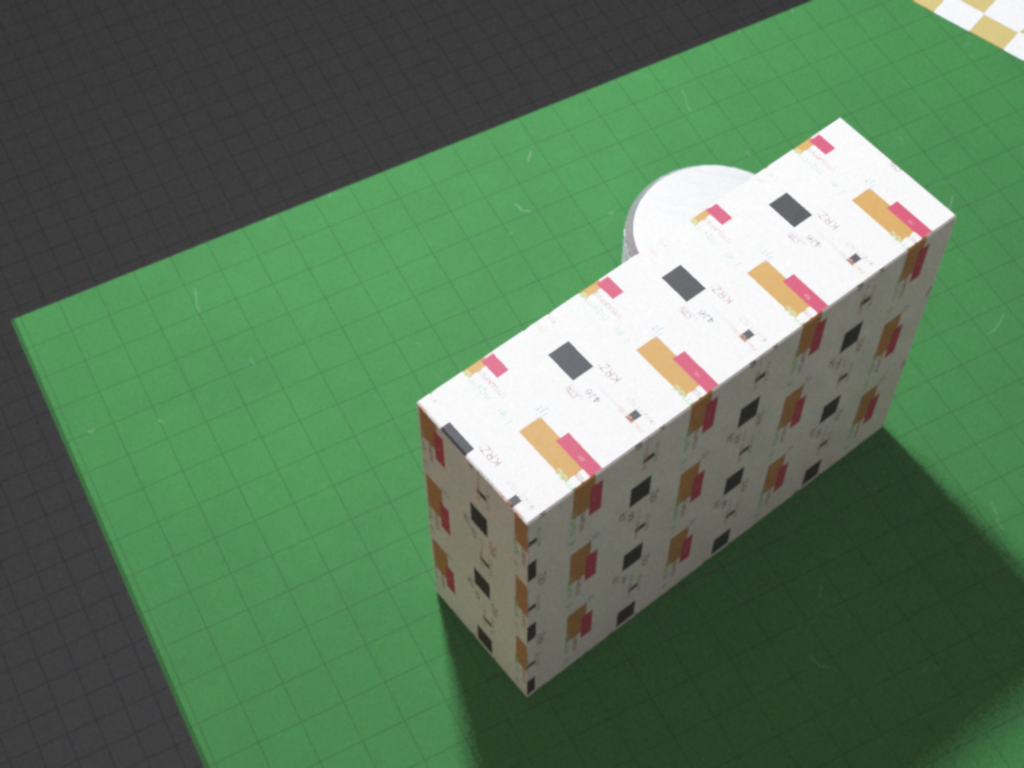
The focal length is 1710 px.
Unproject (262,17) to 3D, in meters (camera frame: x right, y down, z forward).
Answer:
(-0.308, -0.452, 2.110)

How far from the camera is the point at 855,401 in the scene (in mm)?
730

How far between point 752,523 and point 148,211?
1.330 m

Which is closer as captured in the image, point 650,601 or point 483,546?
point 483,546

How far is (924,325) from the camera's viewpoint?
81.4cm

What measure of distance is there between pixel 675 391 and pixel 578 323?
0.045 meters

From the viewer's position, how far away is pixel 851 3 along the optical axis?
92.6 cm

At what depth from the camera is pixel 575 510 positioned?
0.603m

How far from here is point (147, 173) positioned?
1981 mm

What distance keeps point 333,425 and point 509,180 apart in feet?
0.539

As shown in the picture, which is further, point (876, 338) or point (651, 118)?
point (651, 118)

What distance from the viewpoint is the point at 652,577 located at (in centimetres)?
71.5

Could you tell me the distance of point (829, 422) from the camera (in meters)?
0.727

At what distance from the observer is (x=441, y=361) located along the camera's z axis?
0.805 m

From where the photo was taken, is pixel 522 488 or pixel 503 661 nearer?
pixel 522 488

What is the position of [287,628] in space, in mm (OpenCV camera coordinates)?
(-96, 105, 734)

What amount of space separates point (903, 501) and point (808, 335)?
0.161 metres
